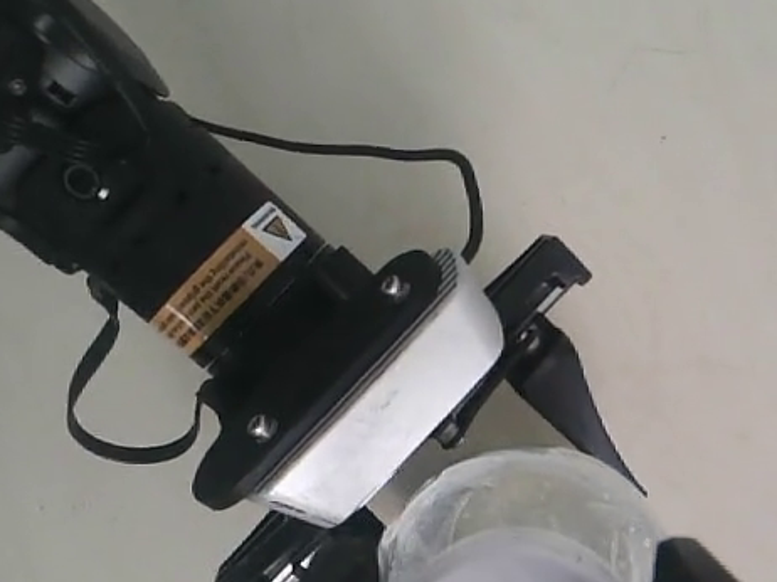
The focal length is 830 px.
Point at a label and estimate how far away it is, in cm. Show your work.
Location: (269, 236)
Edge pixels: (170, 338), (289, 217)
Span in pixels = √((289 - 170)² + (338 - 217)²) = 170 px
True span ≈ 5.2 cm
Depth = focal length · true span / span in pixels = 830 · 5.2 / 170 = 25.4 cm
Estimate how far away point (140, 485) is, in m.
0.367
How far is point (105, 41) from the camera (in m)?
0.229
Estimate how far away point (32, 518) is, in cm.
37.0
